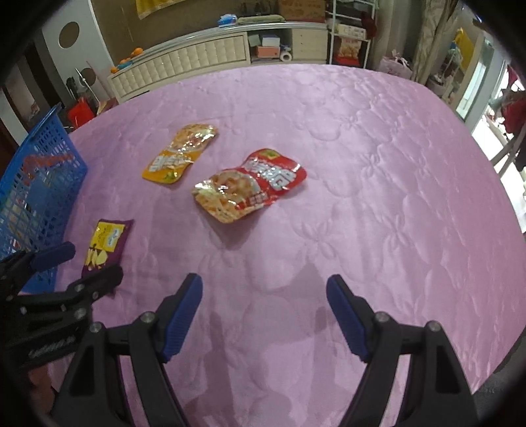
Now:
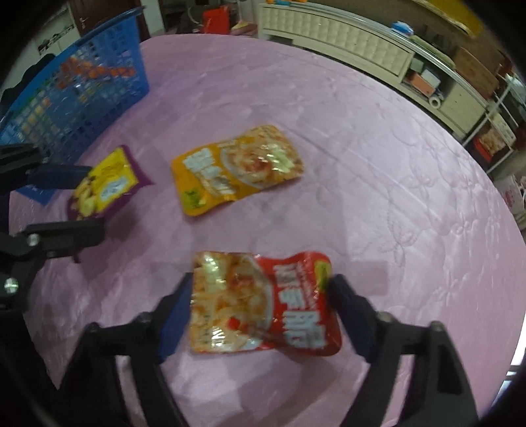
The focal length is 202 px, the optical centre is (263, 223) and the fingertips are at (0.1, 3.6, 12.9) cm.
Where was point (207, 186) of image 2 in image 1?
[173, 167]
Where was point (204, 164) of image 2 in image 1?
[163, 161]
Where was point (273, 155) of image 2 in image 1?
[199, 133]
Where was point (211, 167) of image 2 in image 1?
[168, 158]
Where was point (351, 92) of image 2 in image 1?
[217, 85]
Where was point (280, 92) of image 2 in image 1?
[177, 111]
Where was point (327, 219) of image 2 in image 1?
[247, 137]
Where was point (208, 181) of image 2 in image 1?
[172, 164]
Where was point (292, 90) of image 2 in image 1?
[182, 106]
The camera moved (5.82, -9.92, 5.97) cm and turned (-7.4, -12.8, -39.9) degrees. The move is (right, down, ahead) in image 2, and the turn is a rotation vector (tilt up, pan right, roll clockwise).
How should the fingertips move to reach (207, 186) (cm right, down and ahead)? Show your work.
In image 1: (173, 167)
Lens distortion: too large to triangulate
Depth by eye ≈ 14.7 cm
Right of the camera ≈ -4.3 cm
Down from the camera ≈ -2.7 cm
From the fingertips = (right, down, depth) − fingertips = (-4.3, -2.7, 14.7) − (0.1, 3.6, 12.9) = (-4.4, -6.3, 1.8) cm
Is that point where the fingertips would close? no
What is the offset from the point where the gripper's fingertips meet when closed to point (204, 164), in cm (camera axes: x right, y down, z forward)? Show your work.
In image 1: (163, 161)
Lens distortion: noticeable, but triangulation still works here
Corrected for the turn = (163, 161) rotated by (7.4, 12.8, 39.9) degrees = (277, 101)
Parallax in x = 277 − 204 = 73 px
Pixels from centre = 277 − 263 = 14 px
Depth = (focal length × move right − pixels from centre × move ahead) ÷ parallax = (202 × 5.82 − 14 × 5.97) ÷ 73 = (1175.64 − 83.58) ÷ 73 = 1092.06 ÷ 73 = 15.0 cm
Right of the camera ≈ -4.7 cm
Down from the camera ≈ -4.7 cm
From the fingertips = (right, down, depth) − fingertips = (-4.7, -4.7, 15.0) − (0.1, 3.6, 12.9) = (-4.8, -8.3, 2.1) cm
Is that point where the fingertips would close? no
